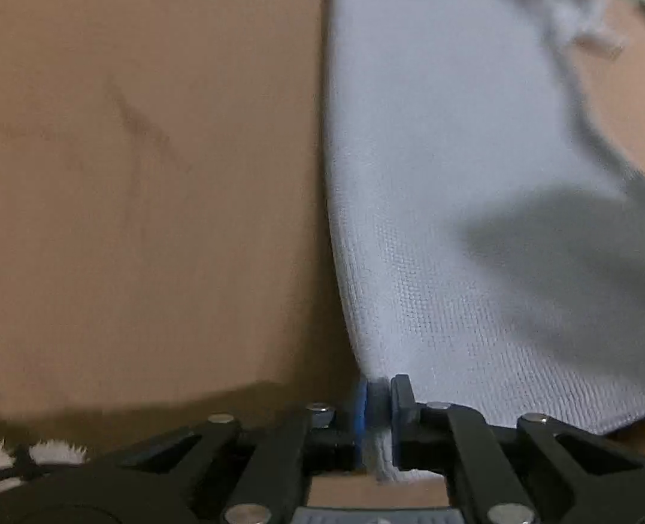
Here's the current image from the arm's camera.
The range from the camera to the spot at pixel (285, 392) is 178 mm.
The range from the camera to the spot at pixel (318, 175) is 237 mm.
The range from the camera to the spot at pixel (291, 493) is 66 mm.
